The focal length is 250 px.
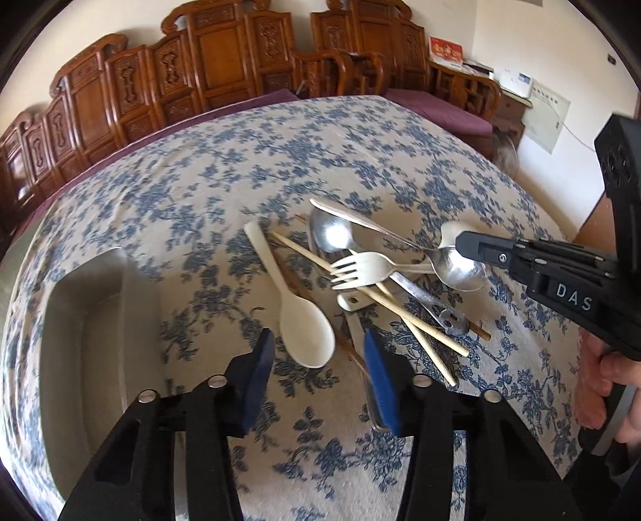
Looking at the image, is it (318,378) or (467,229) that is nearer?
(318,378)

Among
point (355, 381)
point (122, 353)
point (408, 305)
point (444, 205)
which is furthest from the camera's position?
point (444, 205)

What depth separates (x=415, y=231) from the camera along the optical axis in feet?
0.751

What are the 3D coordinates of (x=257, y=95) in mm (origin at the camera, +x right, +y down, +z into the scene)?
(-297, -832, 912)

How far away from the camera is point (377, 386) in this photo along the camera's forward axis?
8.4 centimetres

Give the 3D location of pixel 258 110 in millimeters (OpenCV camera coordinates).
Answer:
(-143, -372, 466)

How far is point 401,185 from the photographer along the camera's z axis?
27.4 centimetres

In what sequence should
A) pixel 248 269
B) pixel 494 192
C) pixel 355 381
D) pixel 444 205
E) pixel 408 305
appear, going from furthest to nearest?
1. pixel 494 192
2. pixel 444 205
3. pixel 248 269
4. pixel 408 305
5. pixel 355 381

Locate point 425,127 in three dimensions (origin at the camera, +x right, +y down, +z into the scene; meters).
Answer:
(0.216, -0.298, 0.409)

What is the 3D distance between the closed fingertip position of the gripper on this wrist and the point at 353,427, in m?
0.066

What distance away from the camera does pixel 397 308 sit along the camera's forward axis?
0.539 feet

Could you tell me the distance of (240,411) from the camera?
66mm

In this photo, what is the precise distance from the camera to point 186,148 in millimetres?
369

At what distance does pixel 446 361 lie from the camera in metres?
0.154

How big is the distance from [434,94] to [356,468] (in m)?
1.633

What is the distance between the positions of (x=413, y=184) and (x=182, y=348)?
0.984 feet

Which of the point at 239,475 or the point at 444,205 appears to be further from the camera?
the point at 444,205

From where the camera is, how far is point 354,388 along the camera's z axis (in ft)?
0.485

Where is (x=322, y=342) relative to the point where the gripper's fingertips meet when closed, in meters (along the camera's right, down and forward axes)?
(0.002, 0.009, 0.020)

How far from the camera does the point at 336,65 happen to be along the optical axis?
1.944 feet

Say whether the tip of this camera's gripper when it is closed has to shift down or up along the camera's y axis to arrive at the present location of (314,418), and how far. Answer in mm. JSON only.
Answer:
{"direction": "down", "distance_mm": 57}

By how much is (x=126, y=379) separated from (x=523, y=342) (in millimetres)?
294

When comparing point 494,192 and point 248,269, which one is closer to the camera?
point 248,269

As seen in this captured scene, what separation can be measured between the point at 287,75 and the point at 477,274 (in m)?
1.217

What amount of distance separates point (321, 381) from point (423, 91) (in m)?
1.520

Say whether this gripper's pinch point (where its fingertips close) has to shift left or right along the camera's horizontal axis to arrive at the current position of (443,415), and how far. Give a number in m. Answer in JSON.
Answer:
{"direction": "right", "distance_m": 0.036}

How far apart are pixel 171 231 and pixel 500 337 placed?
1.119 feet
